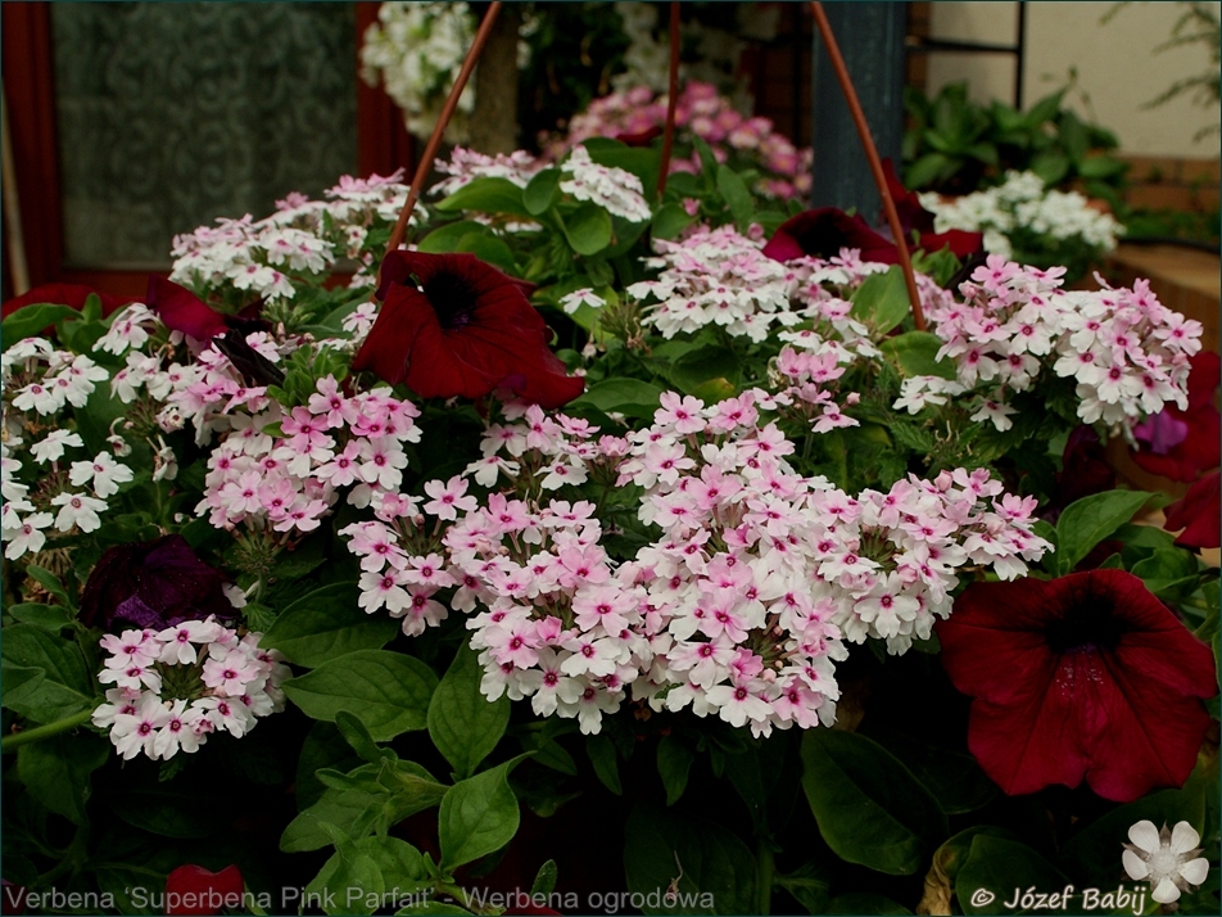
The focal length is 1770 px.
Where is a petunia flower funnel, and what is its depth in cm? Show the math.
Location: (1080, 685)
Endpoints: (936, 628), (1205, 728)
Apparent span = sqrt((1205 - 936)^2 + (728 - 628)^2) = 287 px
Real span ≈ 8.4 cm
Distance = focal length * real span / apparent span = 1770 * 8.4 / 287 = 51.8 cm
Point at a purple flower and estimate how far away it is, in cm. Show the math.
Location: (153, 586)
Endpoints: (85, 590), (227, 581)
Apparent span = sqrt((227 - 85)^2 + (590 - 581)^2) = 142 px
Real span ≈ 4.4 cm
Distance = focal length * real span / apparent span = 1770 * 4.4 / 142 = 54.8 cm
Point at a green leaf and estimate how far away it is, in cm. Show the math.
Location: (369, 691)
Endpoints: (284, 686), (431, 695)
Apparent span = sqrt((431 - 284)^2 + (695 - 686)^2) = 147 px
Real span ≈ 4.3 cm
Distance = focal length * real span / apparent span = 1770 * 4.3 / 147 = 51.8 cm
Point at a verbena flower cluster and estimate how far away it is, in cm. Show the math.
Location: (697, 577)
Endpoints: (363, 567), (1046, 546)
Apparent span = sqrt((1046 - 363)^2 + (567 - 546)^2) = 683 px
Real span ≈ 19.6 cm
Distance = focal length * real span / apparent span = 1770 * 19.6 / 683 = 50.8 cm
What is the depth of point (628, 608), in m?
0.486
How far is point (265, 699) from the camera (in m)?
0.526
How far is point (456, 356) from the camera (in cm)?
54.9
